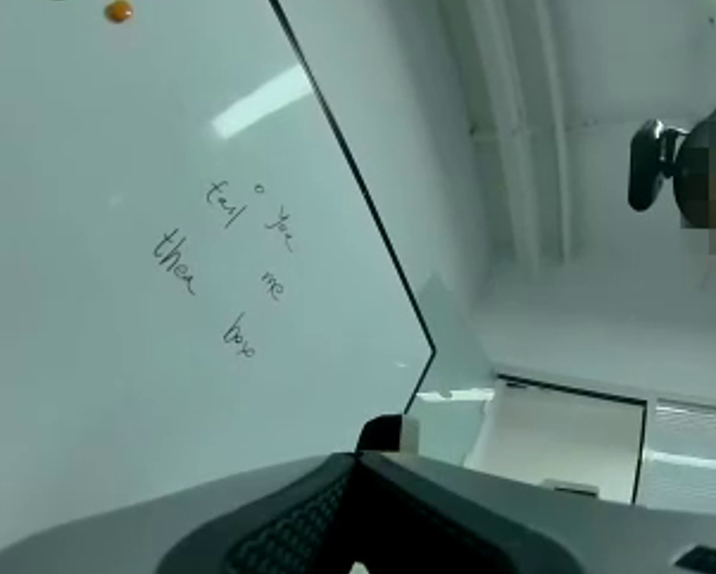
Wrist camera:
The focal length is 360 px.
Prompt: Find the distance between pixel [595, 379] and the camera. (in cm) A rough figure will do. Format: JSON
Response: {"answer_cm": 195}

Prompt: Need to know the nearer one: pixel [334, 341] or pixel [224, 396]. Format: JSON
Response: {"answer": "pixel [224, 396]"}

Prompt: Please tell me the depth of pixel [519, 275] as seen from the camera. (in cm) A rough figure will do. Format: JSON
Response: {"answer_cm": 271}

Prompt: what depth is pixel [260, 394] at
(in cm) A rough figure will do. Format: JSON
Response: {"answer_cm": 58}

